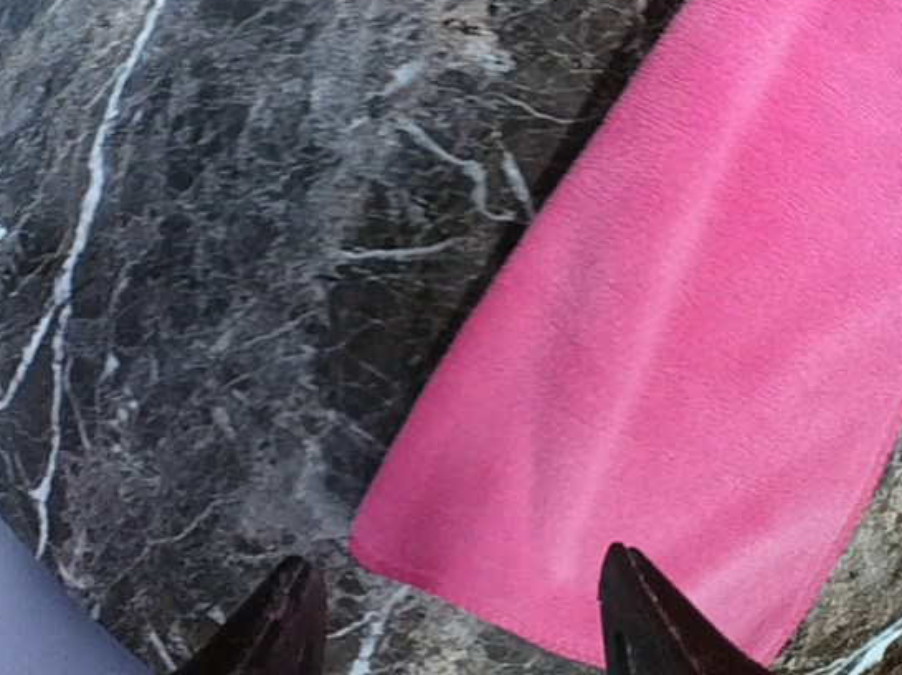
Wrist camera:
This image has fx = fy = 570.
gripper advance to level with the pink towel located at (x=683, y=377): 5.8 cm
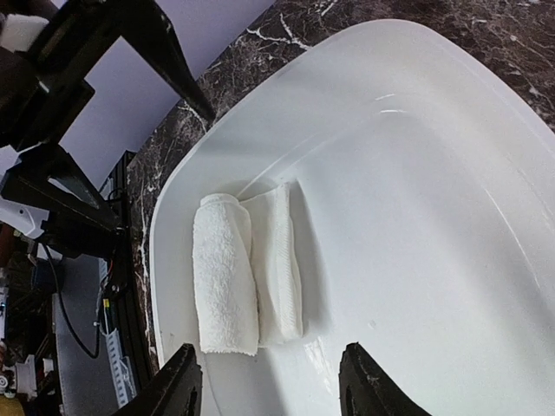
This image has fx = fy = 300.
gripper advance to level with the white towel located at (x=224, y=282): 10.7 cm
